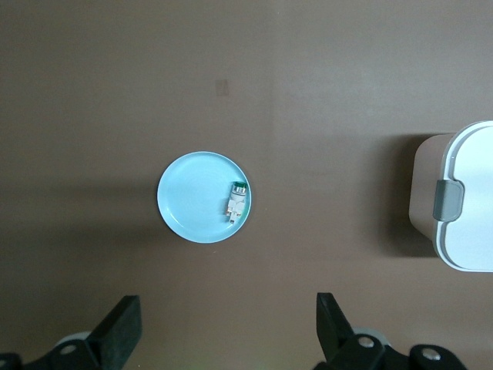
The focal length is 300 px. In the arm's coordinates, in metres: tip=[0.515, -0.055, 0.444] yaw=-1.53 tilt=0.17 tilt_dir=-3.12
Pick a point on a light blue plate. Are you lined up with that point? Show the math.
Light blue plate: pixel (196, 184)
Where the gripper would land: (244, 163)
Error right in the picture ≈ -0.098 m
Error up in the picture ≈ -0.040 m
Picture right, in the arm's axes = (cos(yaw), sin(yaw)) = (cos(-1.53), sin(-1.53)) = (0.041, -0.999)
Picture up, in the arm's axes = (-sin(yaw), cos(yaw)) = (0.999, 0.041)
Move = error right × picture right + error up × picture up = -0.098 × (0.041, -0.999) + (-0.040) × (0.999, 0.041) = (-0.044, 0.096) m
Target = tip + move = (0.515, -0.055) + (-0.044, 0.096) = (0.471, 0.041) m
Length of the move = √((-0.044)² + 0.096²) = 0.106 m
Lined up (within 0.02 m)? 0.106 ≥ 0.02, so no
